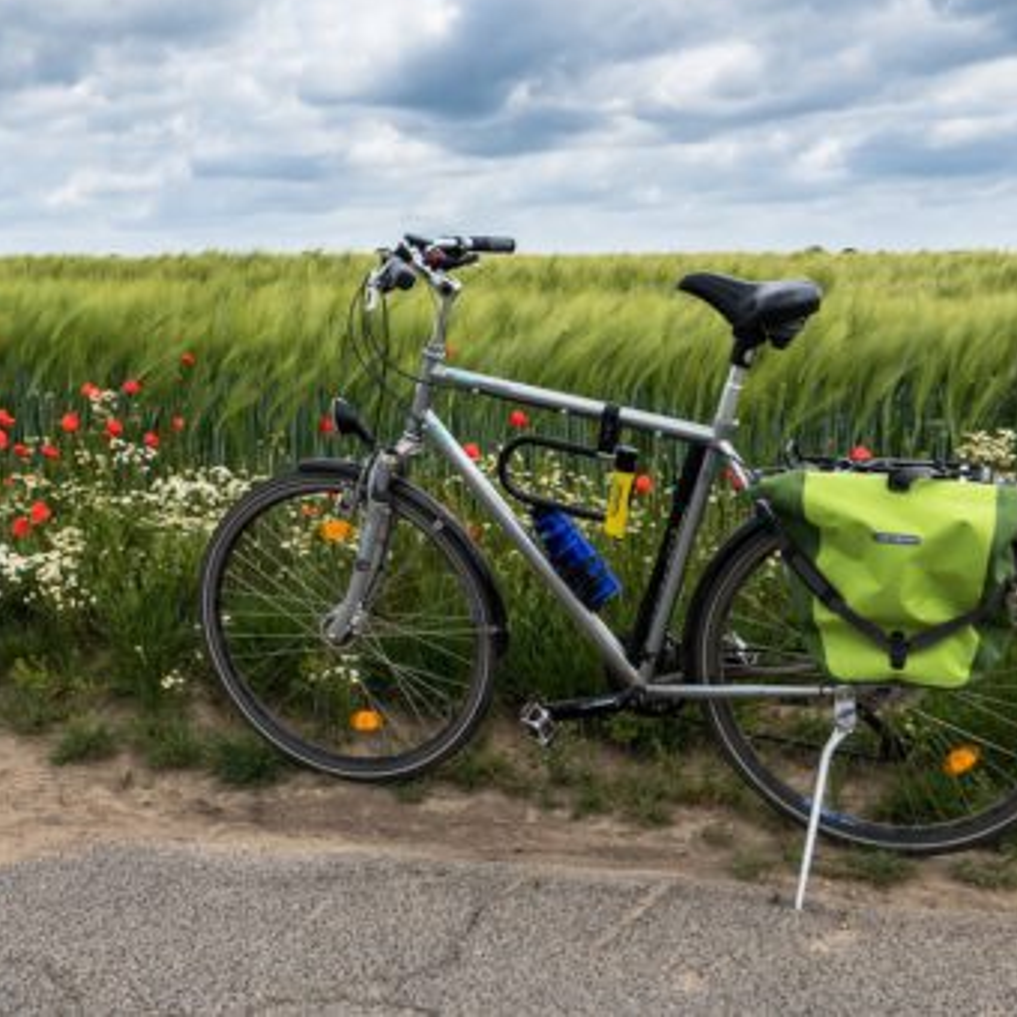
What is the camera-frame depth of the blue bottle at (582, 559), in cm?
466.8
